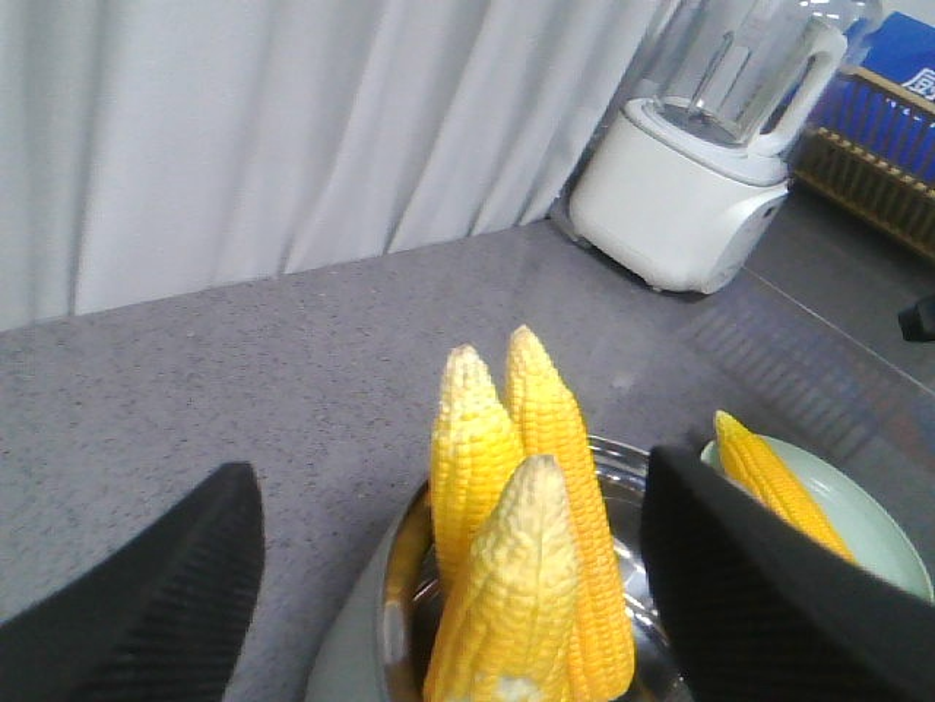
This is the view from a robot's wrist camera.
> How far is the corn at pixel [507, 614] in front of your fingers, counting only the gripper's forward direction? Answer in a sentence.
Along the gripper's pointing direction, the corn at pixel [507, 614] lies ahead of the fingertips by 85 millimeters.
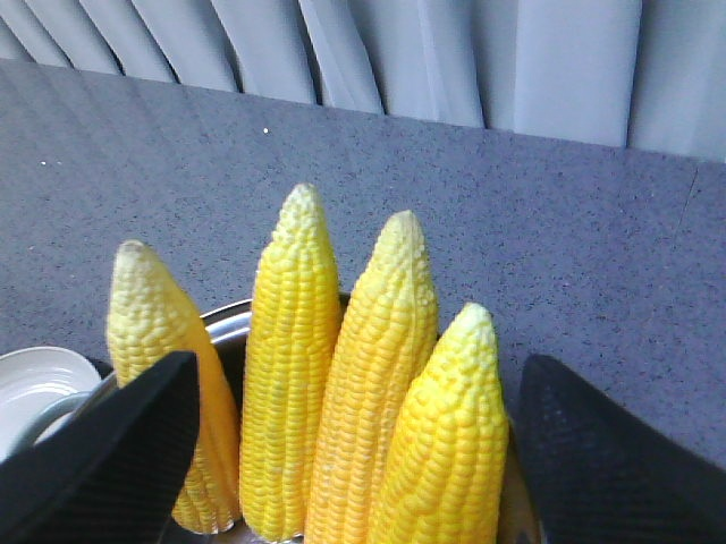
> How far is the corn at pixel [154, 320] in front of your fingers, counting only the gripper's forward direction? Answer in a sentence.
Along the gripper's pointing direction, the corn at pixel [154, 320] lies ahead of the fingertips by 116 millimeters.
